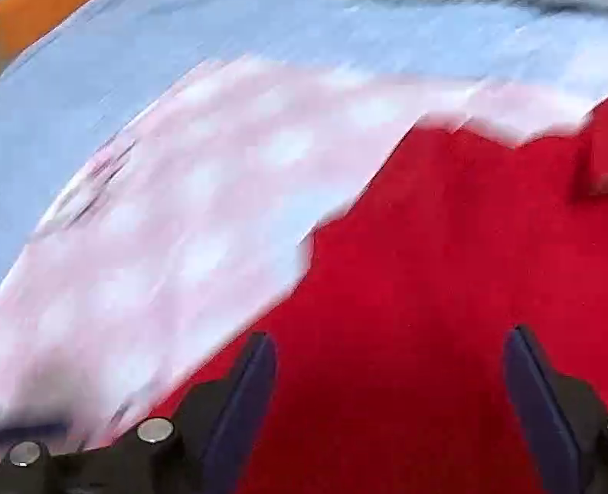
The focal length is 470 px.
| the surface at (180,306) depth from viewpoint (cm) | 27.7 |
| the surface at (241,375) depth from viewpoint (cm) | 10.2 |
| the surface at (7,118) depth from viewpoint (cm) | 54.5 |
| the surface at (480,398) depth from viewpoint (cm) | 16.4 |
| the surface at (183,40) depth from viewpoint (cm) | 51.1 |
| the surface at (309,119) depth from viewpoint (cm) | 34.2 |
